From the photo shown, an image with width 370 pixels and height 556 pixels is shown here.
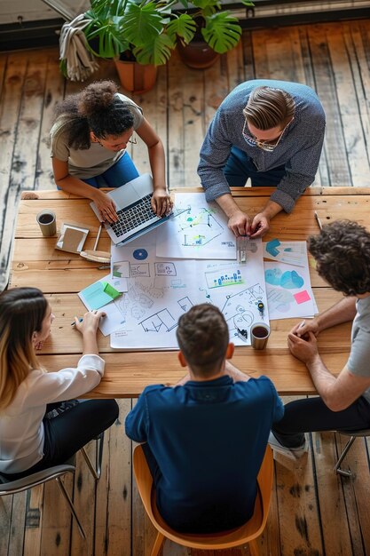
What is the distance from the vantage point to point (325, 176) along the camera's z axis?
11.3ft

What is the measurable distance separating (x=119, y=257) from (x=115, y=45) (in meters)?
1.70

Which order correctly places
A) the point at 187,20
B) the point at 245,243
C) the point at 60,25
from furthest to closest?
the point at 60,25 → the point at 187,20 → the point at 245,243

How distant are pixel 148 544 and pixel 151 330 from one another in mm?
991

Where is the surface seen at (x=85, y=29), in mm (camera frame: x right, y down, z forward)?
(-588, -1468, 3375)

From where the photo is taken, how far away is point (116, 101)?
7.41 feet

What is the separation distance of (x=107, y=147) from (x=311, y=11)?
236 centimetres

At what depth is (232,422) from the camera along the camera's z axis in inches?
62.1

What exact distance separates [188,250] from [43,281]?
561 mm

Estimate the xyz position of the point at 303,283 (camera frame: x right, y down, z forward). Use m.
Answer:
(0.44, 0.02, 2.13)

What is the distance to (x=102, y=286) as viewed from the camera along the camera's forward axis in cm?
212

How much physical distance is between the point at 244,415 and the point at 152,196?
107 centimetres

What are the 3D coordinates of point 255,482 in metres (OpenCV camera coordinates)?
(0.22, 0.64, 1.78)

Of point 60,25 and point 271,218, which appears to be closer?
point 271,218

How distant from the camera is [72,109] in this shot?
2.31 metres

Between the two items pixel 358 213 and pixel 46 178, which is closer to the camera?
pixel 358 213

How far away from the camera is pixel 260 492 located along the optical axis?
1938 millimetres

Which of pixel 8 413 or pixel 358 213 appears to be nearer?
pixel 8 413

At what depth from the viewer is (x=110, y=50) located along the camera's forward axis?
327 centimetres

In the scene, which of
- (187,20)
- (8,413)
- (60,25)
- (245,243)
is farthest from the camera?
(60,25)

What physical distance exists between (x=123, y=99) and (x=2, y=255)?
127 cm

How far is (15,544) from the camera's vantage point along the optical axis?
2389mm

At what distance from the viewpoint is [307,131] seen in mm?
2250
